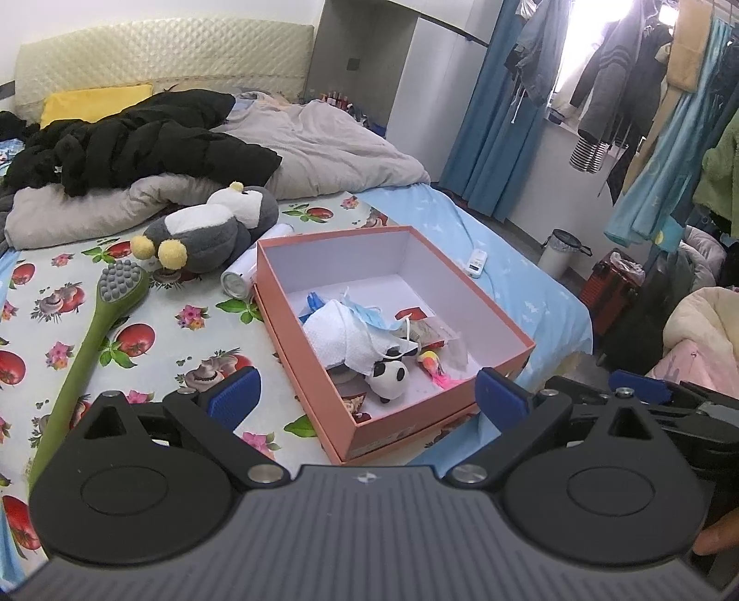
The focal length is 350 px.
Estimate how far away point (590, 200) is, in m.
1.94
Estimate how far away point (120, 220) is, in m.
0.60
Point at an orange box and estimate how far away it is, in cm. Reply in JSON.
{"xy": [416, 419], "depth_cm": 37.6}
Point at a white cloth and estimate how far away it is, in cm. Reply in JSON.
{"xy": [342, 335], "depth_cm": 42.9}
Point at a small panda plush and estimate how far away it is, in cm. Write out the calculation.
Location: (390, 377)
Endpoints: (377, 362), (401, 396)
Apparent size = √((401 − 377)² + (396 − 362)²) = 42 px
Physical size ≈ 5.7 cm
Distance from the camera = focal length × physical size ÷ apparent size = 350 × 5.7 ÷ 42 = 47.5 cm
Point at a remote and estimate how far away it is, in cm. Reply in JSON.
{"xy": [476, 261], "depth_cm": 84.0}
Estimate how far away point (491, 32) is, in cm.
186.1
